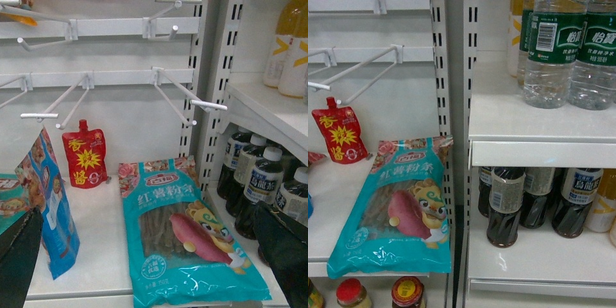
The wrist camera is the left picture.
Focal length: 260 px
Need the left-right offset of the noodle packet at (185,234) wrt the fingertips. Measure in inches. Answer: 4.1 inches to the right, more or less.
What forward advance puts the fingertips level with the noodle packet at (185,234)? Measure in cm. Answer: About 24.4 centimeters.
